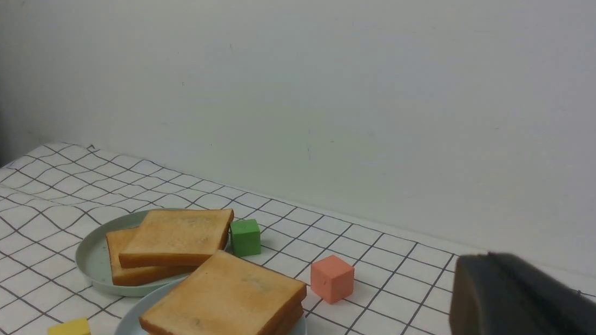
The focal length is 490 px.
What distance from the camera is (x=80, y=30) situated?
0.88 metres

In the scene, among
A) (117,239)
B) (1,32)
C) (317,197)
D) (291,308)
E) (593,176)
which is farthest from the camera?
(1,32)

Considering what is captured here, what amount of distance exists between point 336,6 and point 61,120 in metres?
0.66

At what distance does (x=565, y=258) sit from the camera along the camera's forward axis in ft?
1.97

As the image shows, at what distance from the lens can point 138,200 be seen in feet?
2.55

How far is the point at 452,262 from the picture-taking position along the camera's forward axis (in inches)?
24.40

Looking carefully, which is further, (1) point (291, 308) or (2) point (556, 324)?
(1) point (291, 308)

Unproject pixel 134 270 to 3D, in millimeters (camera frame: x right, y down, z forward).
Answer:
(-191, 121, 572)

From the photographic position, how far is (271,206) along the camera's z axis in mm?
760

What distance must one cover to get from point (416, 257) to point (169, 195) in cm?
40.3

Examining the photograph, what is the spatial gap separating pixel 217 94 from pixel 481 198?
419 millimetres

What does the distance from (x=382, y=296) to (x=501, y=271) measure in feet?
1.57

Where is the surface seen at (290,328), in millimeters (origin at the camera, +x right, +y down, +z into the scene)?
(-7, 160, 484)

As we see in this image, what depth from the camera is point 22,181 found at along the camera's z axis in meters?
0.84

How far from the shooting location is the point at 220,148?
0.81 m

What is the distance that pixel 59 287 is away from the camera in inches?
22.59

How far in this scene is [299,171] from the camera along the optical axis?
2.462ft

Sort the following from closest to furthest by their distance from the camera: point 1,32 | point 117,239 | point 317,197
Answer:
point 117,239 < point 317,197 < point 1,32

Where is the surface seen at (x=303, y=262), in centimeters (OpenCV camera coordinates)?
(0.7, 12.1, 62.1)

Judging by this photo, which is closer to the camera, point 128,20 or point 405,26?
point 405,26

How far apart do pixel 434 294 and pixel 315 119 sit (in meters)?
0.29

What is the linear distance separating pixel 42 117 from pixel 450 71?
0.84m

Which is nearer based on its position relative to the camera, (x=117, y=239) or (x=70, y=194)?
(x=117, y=239)
